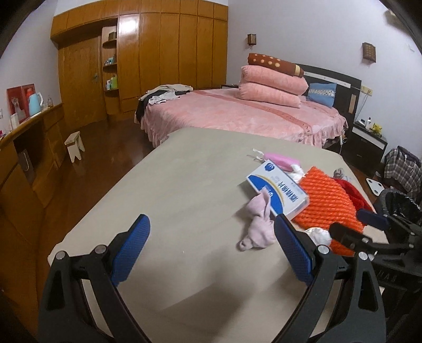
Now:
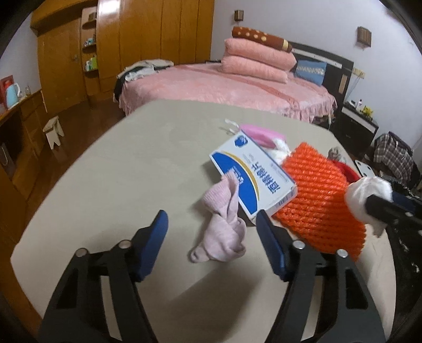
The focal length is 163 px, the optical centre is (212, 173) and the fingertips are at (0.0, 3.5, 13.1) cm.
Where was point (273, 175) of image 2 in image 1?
[293, 190]
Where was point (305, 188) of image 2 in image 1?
[315, 199]
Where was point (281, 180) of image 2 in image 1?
[298, 193]
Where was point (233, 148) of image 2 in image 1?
[263, 172]
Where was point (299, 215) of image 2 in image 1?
[311, 218]
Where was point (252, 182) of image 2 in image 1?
[278, 195]
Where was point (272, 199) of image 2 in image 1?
[292, 206]
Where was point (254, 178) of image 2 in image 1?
[279, 193]
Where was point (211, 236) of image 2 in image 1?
[254, 229]
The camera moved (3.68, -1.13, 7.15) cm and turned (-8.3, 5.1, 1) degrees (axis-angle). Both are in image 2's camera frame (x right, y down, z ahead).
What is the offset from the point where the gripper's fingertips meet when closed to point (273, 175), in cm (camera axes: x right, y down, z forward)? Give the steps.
Same point in image 1: (293, 190)
Lens distortion: too large to triangulate
Estimated depth ≈ 15.3 cm
Right of the camera ≈ 6.0 cm
Down from the camera ≈ 0.2 cm
Offset = (right, down, depth) - fingertips = (6.0, 0.2, 15.3) - (0.0, 3.5, 13.1) = (6.0, -3.3, 2.2) cm
Between the fingers? no
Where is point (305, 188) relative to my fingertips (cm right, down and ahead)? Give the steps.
Same point in image 1: (315, 199)
Lens distortion: too large to triangulate
Estimated depth ≈ 16.0 cm
Right of the camera ≈ 10.4 cm
Down from the camera ≈ 1.7 cm
Offset = (right, down, depth) - fingertips = (10.4, 1.7, 16.0) - (0.0, 3.5, 13.1) = (10.4, -1.8, 2.9) cm
Between the fingers? no
